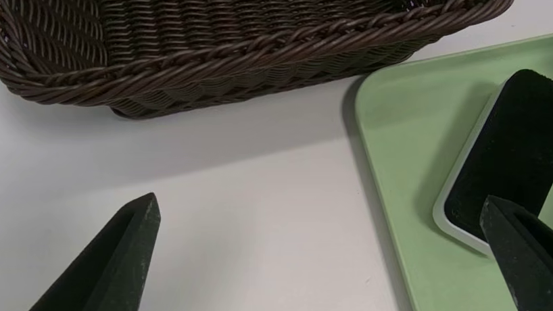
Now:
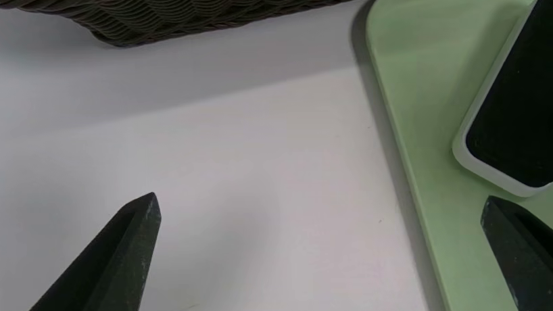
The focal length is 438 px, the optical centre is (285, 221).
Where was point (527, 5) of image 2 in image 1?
[498, 84]
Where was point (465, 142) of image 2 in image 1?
[443, 209]
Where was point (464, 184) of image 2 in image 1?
[444, 245]
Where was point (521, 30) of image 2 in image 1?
[491, 111]
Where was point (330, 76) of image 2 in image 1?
[323, 147]
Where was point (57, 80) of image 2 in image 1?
[78, 149]
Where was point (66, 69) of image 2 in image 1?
[87, 138]
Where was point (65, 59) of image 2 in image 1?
[86, 129]
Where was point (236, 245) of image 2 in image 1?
[237, 300]
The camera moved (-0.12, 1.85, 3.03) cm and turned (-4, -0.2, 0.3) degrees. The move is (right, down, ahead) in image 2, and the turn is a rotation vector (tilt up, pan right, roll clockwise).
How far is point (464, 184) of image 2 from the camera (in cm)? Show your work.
In image 1: (444, 245)
Lens distortion: small
With the camera's turn undone = (444, 245) rotated by (4, 0.2, -0.3) degrees = (446, 214)
Disparity in y = 214 − 184 = 30 px
Pixels from centre = 214 − 221 = -7 px
Depth = (focal length × move down − pixels from centre × move ahead) ÷ disparity = (438 × 1.85 − (-7) × 3.03) ÷ 30 = (810.3 − (-21.21)) ÷ 30 = 831.51 ÷ 30 = 27.7 cm
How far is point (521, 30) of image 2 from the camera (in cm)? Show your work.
In image 1: (491, 111)
Lens distortion: small
With the camera's turn undone = (491, 111) rotated by (4, 0.2, -0.3) degrees = (496, 77)
Disparity in y = 77 − 30 = 47 px
Pixels from centre = 77 − 221 = -144 px
Depth = (focal length × move down − pixels from centre × move ahead) ÷ disparity = (438 × 1.85 − (-144) × 3.03) ÷ 47 = (810.3 − (-436.32)) ÷ 47 = 1246.62 ÷ 47 = 26.5 cm
